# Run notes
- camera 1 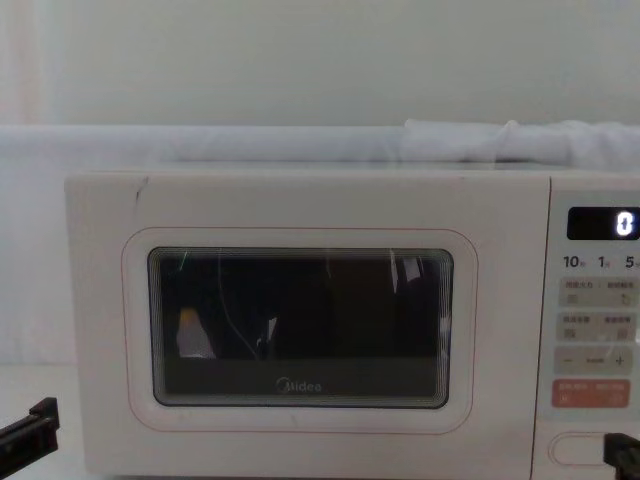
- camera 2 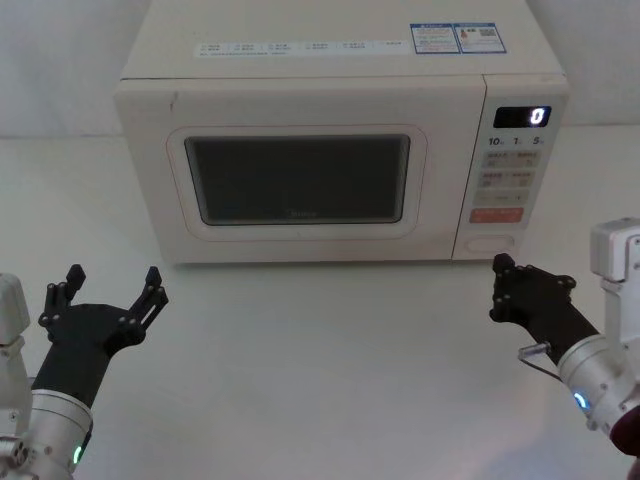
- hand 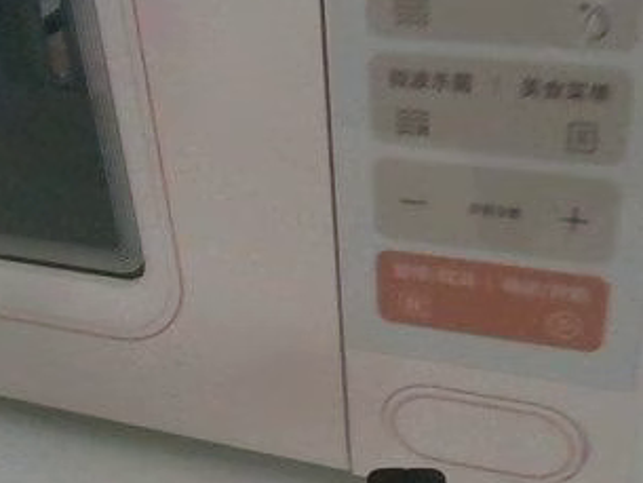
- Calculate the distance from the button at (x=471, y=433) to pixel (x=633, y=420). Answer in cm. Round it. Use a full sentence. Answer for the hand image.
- The actual distance between the button at (x=471, y=433) and pixel (x=633, y=420) is close to 4 centimetres.
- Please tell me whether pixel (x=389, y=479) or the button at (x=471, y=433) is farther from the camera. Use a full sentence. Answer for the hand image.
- Of pixel (x=389, y=479) and the button at (x=471, y=433), the one sitting further away is the button at (x=471, y=433).
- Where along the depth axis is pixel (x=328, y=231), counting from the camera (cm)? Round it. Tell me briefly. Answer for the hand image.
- The range from the camera to pixel (x=328, y=231) is 22 centimetres.
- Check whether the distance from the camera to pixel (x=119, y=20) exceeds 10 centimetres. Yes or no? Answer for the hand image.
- yes
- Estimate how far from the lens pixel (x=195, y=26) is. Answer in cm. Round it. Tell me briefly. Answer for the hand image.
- In camera coordinates, pixel (x=195, y=26) has a depth of 20 centimetres.
